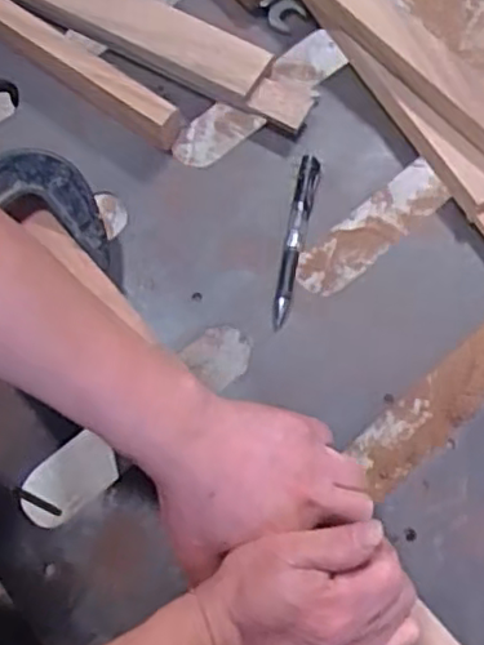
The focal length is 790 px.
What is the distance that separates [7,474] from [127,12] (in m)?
0.370

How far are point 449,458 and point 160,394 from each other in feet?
0.740

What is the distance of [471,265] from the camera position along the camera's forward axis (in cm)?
59.5

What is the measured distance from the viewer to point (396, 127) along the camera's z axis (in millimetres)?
622

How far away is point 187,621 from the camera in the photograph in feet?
1.407

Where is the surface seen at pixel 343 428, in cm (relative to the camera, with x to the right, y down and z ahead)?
(7.1, 7.4, 56.1)

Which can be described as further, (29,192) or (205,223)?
(205,223)

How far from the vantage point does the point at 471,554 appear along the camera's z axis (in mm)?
527

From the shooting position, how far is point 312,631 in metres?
0.414

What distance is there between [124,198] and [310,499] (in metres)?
0.288

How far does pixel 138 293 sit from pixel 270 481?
0.195m

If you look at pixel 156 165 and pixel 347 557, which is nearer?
pixel 347 557

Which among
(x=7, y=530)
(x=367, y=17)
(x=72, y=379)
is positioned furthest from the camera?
(x=367, y=17)

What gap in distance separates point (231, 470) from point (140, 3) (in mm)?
394

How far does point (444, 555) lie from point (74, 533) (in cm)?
24.1

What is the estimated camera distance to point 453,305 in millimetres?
579

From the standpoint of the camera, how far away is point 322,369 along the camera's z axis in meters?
0.569

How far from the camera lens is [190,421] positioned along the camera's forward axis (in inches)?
17.55

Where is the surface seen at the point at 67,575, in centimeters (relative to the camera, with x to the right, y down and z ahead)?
(-11.3, 16.3, 52.5)

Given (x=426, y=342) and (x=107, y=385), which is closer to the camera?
(x=107, y=385)

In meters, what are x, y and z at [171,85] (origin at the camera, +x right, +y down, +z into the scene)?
(-0.059, -0.195, 0.642)

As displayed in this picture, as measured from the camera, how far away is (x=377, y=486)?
0.542m

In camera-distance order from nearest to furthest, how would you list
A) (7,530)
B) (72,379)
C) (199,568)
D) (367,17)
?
(72,379) → (199,568) → (7,530) → (367,17)
